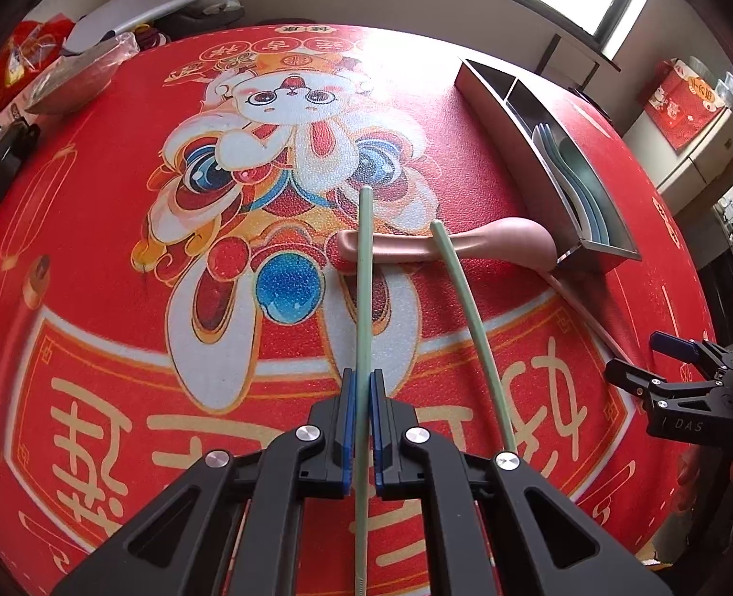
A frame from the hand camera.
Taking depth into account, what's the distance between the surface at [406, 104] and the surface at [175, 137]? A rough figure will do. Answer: Around 0.21 m.
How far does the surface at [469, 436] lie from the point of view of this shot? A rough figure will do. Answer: About 0.13 m from the camera.
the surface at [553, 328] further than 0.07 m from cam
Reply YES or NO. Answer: YES
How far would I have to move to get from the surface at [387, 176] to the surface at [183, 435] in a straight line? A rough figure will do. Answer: Around 0.19 m, point to point.
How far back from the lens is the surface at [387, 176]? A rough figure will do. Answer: The camera is 0.19 m from the surface at [387, 176].
